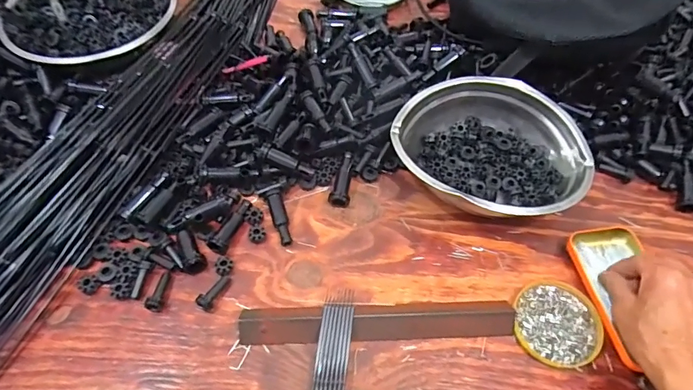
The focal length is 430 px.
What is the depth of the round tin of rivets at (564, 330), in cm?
42.5
